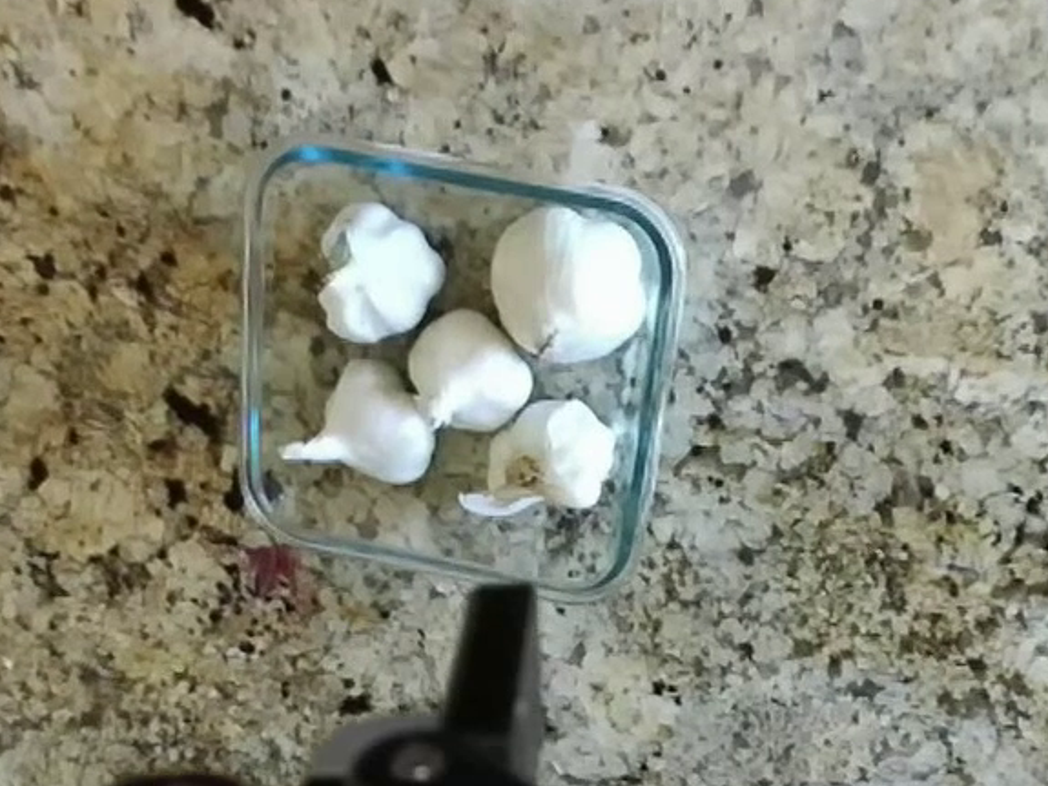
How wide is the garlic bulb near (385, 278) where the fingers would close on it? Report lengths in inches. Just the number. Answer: 1.7
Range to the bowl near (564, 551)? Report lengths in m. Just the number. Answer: 0.593
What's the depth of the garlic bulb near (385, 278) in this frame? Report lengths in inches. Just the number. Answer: 20.2
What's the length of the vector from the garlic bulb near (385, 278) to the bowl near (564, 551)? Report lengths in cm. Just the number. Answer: 14.7
